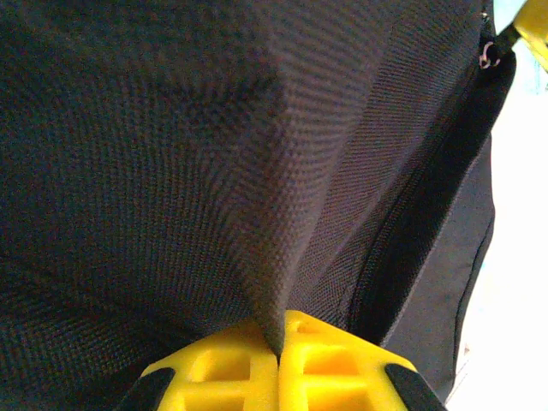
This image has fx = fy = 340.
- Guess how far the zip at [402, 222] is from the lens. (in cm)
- about 15.3 centimetres
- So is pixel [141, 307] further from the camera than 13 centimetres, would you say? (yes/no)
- no
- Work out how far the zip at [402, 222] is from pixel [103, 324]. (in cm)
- about 12.5 centimetres
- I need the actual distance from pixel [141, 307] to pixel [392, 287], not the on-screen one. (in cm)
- about 10.4 centimetres
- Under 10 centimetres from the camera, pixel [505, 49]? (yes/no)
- no
